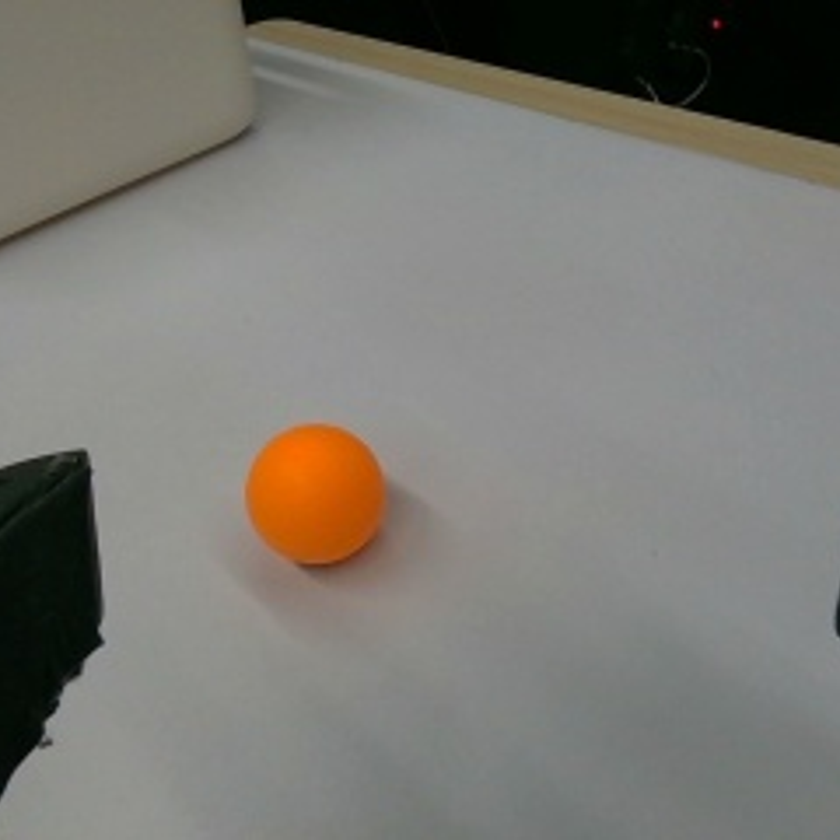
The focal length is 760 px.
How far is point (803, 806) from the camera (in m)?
0.172
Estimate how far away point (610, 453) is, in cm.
25.3
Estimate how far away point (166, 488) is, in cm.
25.8
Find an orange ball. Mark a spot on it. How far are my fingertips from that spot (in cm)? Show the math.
Where the fingertips would meet: at (451, 464), depth: about 11.2 cm
Orange ball: at (316, 488), depth: about 20.9 cm
Ahead = object depth - fingertip depth = 20.9 - 11.2 = 9.7 cm
Right of the fingertips: about -2.9 cm
Down from the fingertips: about 1.2 cm
Total distance = sqrt(ahead^2 + right^2 + down^2) = sqrt(9.7^2 + (-2.9)^2 + 1.2^2) = 10.2 cm
